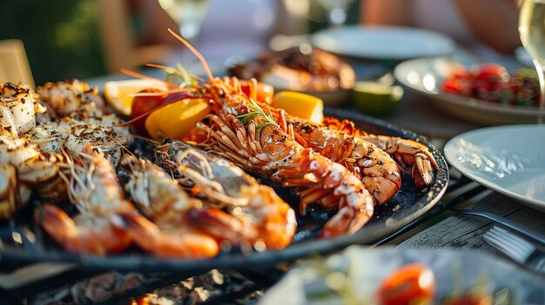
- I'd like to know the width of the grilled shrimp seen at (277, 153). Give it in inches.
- Maybe 1.7 inches.
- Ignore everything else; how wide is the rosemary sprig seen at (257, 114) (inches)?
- Around 0.8 inches across.
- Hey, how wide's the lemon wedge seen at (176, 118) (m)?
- About 0.032 meters, judging by the image.
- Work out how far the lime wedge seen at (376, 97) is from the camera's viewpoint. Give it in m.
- That's 0.907 meters.
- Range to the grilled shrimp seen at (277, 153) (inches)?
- I'd say 27.0 inches.
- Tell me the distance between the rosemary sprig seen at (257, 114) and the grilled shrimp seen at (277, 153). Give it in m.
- Estimated: 0.055 meters.
